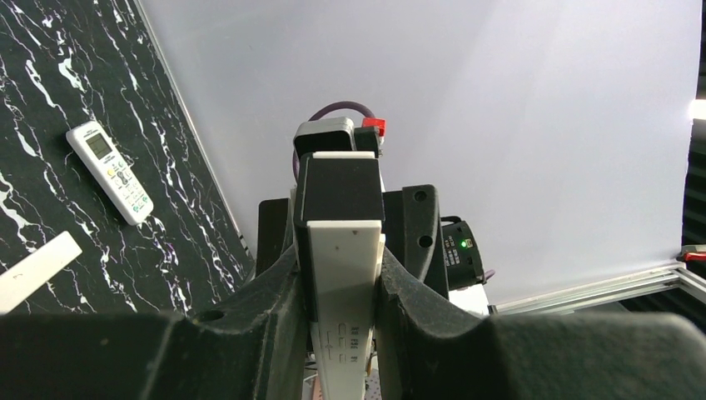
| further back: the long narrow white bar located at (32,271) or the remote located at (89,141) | remote |
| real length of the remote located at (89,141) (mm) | 130 |
